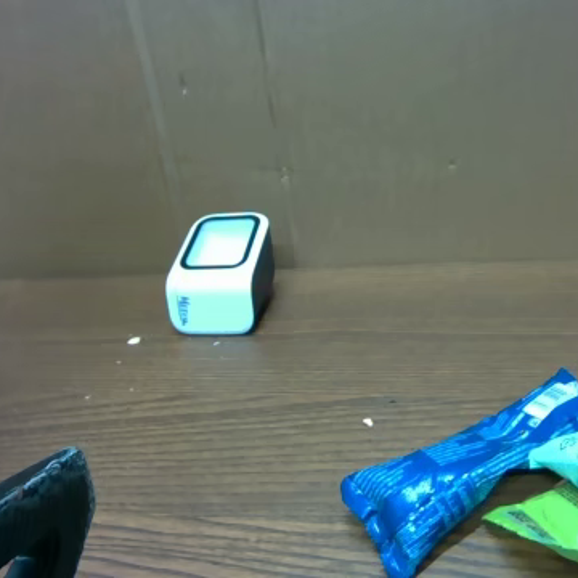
| the packet at (411, 496) forward distance from tips along the gripper's pointing direction | 137 millimetres |
